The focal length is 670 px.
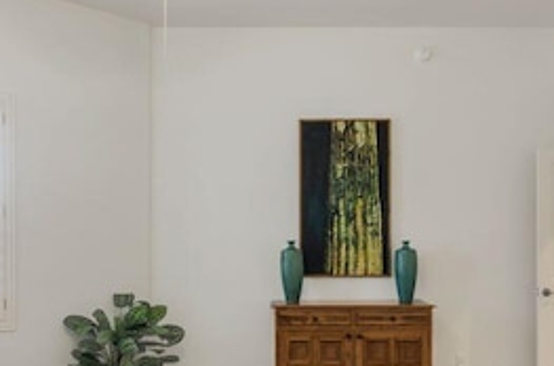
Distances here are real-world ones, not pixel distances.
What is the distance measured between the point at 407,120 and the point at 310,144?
786mm

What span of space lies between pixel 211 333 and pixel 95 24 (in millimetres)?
2470

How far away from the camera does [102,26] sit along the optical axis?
16.5 ft

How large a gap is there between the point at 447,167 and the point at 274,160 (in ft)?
4.46

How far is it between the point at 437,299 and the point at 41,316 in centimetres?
296

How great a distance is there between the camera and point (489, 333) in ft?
16.9

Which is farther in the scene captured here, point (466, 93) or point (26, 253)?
point (466, 93)

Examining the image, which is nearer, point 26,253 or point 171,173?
point 26,253

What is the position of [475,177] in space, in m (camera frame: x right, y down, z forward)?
(1.56, -0.02, 5.30)

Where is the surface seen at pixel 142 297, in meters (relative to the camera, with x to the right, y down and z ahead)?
(-1.05, 0.91, 5.11)

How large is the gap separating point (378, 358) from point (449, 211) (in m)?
1.33

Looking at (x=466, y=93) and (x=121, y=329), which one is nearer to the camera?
(x=121, y=329)

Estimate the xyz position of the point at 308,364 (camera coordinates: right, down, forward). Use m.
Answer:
(0.23, 1.33, 4.72)

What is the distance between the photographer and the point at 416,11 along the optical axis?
16.4ft

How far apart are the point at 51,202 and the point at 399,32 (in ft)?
9.67

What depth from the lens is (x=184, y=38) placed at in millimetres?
5366

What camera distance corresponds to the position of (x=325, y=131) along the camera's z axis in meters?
5.29

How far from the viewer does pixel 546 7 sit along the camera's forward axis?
490 cm

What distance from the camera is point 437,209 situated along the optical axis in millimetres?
5268

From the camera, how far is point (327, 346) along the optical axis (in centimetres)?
475

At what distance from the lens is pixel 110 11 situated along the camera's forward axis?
16.5 ft
